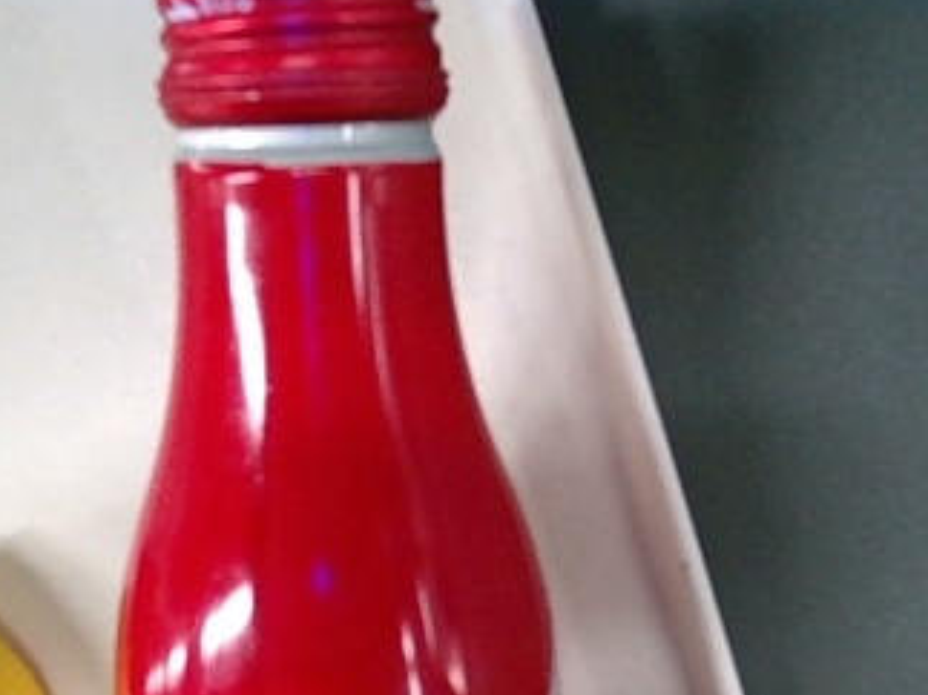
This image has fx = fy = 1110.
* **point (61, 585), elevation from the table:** 0.0 cm
